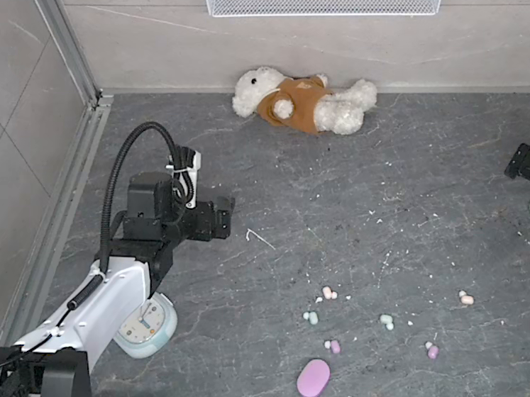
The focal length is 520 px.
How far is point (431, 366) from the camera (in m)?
0.837
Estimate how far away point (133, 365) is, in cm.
83.7
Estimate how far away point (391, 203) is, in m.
1.039
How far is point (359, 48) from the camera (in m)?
1.180
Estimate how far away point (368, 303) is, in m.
0.905
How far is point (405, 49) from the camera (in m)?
1.184
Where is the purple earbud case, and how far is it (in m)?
(314, 376), 0.808 m
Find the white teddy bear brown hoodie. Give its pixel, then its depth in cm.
(306, 101), 109.2 cm
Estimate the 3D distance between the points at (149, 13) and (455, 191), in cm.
74.1
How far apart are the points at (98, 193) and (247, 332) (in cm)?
43.2
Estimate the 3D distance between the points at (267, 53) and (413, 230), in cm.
50.9
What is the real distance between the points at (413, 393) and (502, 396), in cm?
14.0
